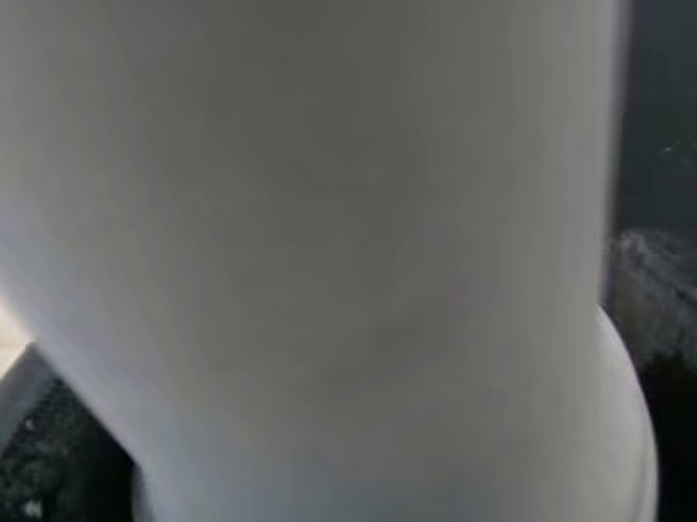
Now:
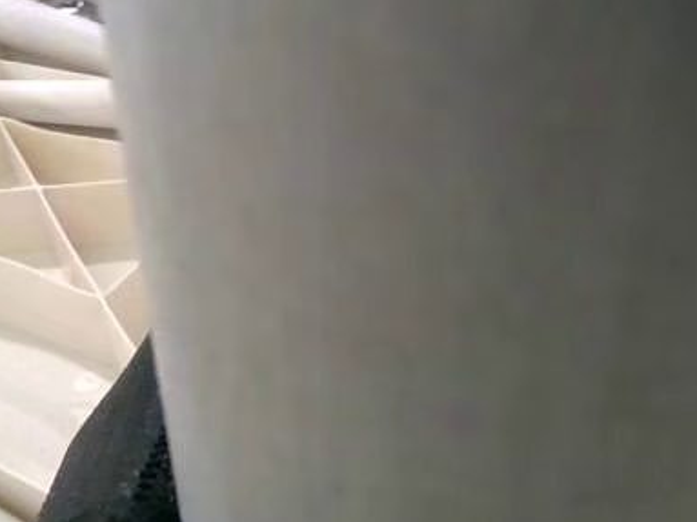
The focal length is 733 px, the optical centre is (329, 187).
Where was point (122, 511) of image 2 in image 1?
on the gripper
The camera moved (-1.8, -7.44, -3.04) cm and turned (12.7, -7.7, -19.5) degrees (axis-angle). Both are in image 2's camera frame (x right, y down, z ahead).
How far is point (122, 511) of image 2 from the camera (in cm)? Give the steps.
Match in image 1: it moves with the camera, so can't triangulate
Estimated depth ≈ 6.1 cm
